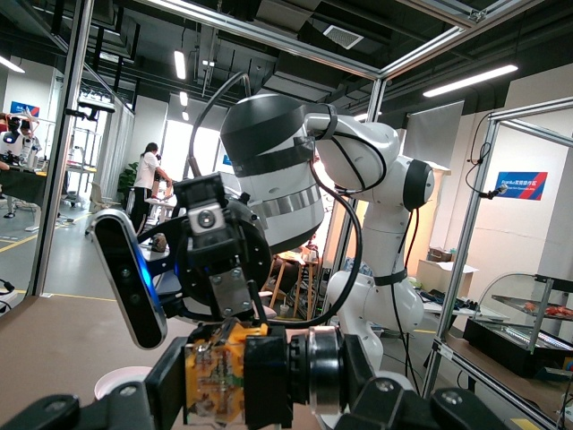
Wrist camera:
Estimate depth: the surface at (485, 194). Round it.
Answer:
Around 169 cm.
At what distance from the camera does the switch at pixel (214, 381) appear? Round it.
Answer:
Around 13 cm.
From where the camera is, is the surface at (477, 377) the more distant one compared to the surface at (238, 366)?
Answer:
Yes.
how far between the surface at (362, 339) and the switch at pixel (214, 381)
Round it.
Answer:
Around 80 cm.
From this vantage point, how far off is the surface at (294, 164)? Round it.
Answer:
Around 38 cm.
